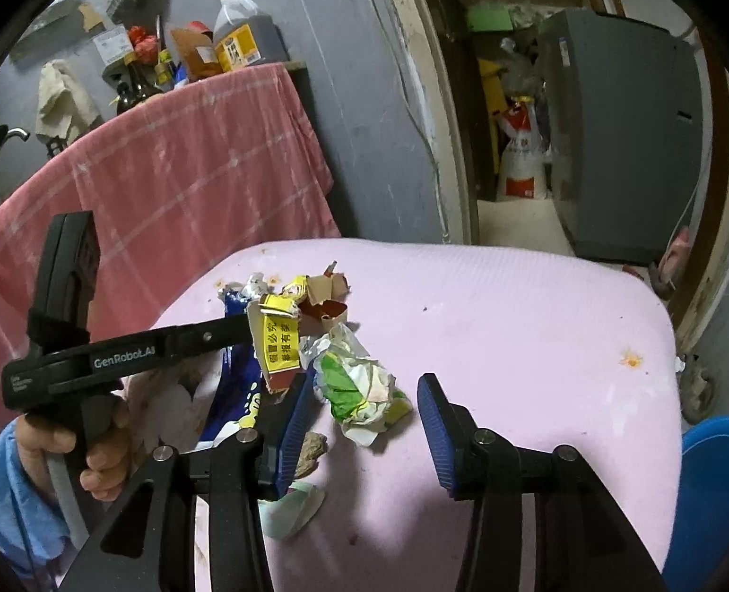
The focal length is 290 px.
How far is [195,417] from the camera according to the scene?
0.521 feet

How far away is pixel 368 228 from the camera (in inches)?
27.15

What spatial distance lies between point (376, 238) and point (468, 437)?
65.2cm

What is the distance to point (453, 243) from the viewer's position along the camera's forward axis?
0.625m

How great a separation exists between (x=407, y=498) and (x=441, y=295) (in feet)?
0.415

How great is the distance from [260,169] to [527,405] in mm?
456

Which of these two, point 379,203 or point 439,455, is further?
point 379,203

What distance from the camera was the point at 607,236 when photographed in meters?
0.712

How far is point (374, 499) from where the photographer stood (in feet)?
0.339

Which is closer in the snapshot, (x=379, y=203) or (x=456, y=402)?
(x=456, y=402)

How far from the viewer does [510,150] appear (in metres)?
1.128

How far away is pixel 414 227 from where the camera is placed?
0.636 metres

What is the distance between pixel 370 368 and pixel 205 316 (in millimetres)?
198

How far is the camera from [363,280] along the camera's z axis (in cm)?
22.2

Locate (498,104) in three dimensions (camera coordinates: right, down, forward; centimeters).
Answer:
(62.0, -89.6, 102.9)

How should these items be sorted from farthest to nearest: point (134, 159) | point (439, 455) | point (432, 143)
point (432, 143)
point (134, 159)
point (439, 455)

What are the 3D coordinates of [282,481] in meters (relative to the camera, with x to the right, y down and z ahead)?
(-0.022, 0.050, 0.064)

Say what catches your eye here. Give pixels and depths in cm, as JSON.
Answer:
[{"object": "green wad", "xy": [359, 392], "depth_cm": 11.5}, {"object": "pink desk", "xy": [529, 331], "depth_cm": 14.4}]
